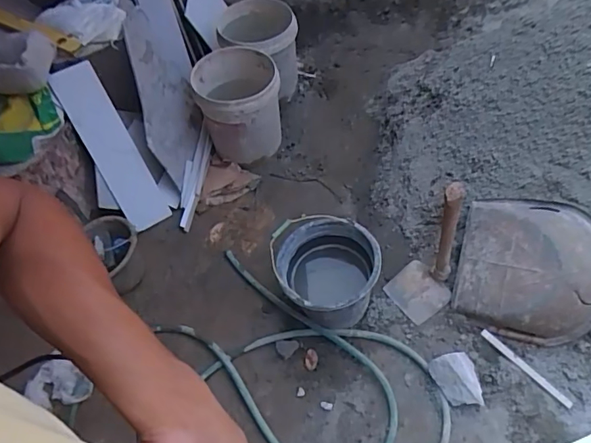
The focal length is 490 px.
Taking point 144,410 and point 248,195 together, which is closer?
point 144,410

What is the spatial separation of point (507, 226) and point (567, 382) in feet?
1.508

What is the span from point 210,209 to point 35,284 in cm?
140.2

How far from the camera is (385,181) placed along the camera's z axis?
5.628 ft

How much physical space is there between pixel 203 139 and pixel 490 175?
104.7 centimetres

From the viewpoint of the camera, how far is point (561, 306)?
1.259m

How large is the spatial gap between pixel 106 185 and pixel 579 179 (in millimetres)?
1478

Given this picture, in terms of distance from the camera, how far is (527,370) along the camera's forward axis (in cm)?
133.6

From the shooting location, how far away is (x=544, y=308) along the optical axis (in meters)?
1.271

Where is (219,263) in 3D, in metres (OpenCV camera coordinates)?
(-0.256, 0.142, 1.659)

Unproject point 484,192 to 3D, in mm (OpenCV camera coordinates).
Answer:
(577, -89, 1466)

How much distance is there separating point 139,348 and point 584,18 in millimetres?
1534

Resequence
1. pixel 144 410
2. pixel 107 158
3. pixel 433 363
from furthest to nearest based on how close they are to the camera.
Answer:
pixel 107 158
pixel 433 363
pixel 144 410

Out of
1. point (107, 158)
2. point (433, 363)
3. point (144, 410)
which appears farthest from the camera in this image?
point (107, 158)

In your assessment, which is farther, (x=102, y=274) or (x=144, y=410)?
(x=102, y=274)

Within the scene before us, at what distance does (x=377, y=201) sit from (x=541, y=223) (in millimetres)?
555

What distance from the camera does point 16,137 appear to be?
1.445m

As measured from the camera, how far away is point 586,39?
4.385 ft

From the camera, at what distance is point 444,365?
1.325 m

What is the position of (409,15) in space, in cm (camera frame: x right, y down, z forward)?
(50.3, -91.0, 213.1)

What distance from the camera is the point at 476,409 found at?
4.322ft

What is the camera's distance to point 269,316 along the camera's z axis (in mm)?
1564

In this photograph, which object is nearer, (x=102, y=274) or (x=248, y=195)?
(x=102, y=274)
